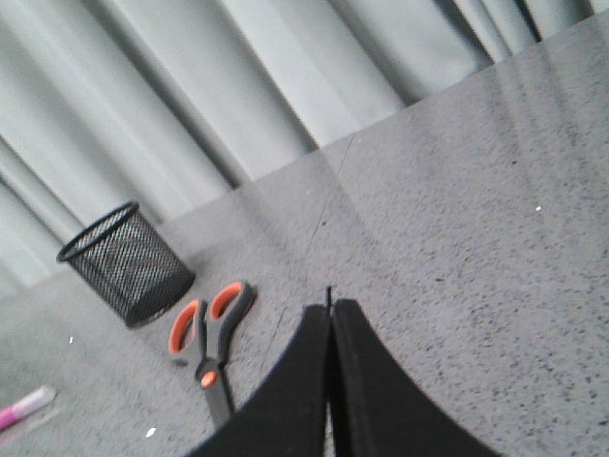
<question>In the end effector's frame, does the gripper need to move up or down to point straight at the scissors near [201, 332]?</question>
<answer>down</answer>
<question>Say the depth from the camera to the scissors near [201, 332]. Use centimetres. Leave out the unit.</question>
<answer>38.7</answer>
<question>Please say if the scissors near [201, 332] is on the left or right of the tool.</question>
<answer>left</answer>
